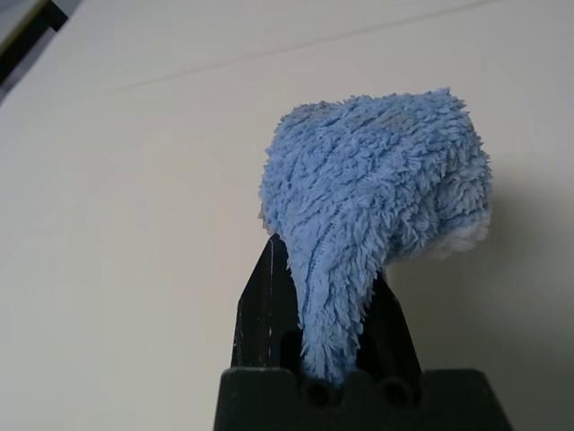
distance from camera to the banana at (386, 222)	Can't see any banana
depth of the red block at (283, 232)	No red block in this image
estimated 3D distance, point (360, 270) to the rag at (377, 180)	2 cm
